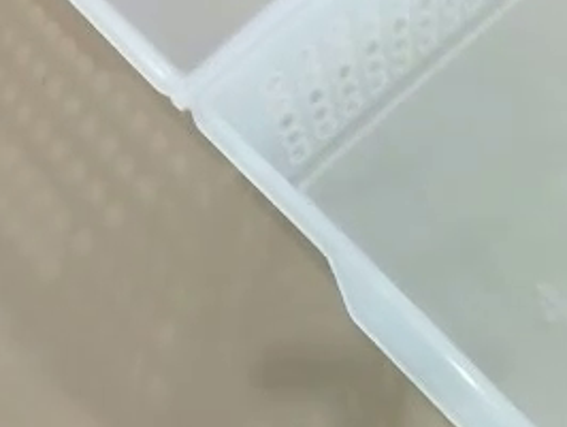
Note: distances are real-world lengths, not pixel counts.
Distance (point (67, 355), point (180, 425)) - 47mm
point (20, 188) to point (246, 398) straight line - 114mm
distance point (209, 408) to point (195, 9) - 155mm
point (20, 188) depth (from camera) - 277mm
point (195, 9) z distance from camera - 302mm
measured depth of point (39, 75) - 293mm
point (67, 355) distance to camera - 258mm
